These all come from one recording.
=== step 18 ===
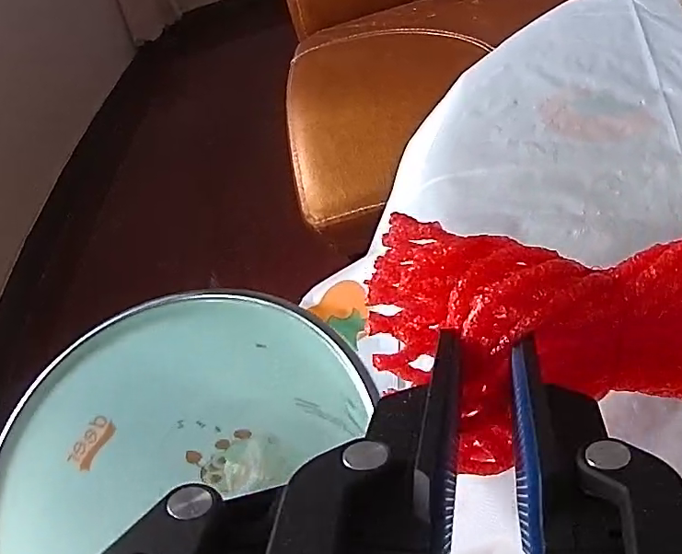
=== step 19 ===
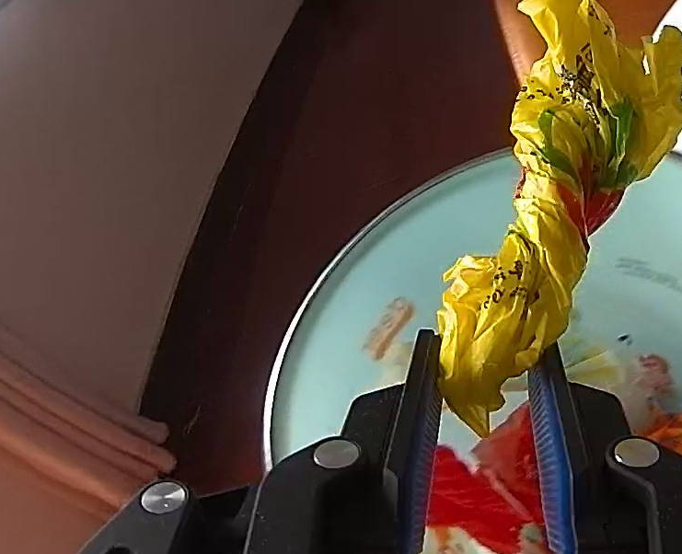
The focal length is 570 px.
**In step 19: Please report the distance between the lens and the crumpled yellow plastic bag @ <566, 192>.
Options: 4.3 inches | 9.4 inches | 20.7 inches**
4.3 inches

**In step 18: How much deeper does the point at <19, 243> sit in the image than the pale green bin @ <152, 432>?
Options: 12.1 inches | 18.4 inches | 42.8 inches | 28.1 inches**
42.8 inches

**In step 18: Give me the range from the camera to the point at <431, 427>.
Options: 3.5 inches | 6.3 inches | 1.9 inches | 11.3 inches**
3.5 inches

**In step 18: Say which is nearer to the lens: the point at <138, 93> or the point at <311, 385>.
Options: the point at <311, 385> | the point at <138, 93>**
the point at <311, 385>

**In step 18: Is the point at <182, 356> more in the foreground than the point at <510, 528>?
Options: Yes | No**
No

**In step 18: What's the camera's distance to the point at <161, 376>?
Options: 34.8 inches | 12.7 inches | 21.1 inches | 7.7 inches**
12.7 inches

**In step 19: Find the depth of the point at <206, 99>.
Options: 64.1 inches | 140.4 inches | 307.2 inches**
64.1 inches

